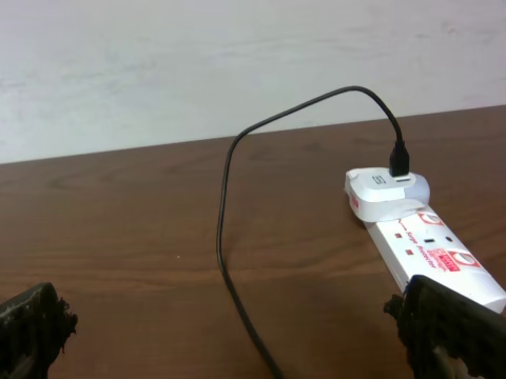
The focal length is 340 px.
From the camera's view, if a tape measure were pulled out from the black plug to reach the gripper, which way would it extend, right or left? left
To get rid of the black plug with a single half-width crop, which side should I cut away, left or right? right
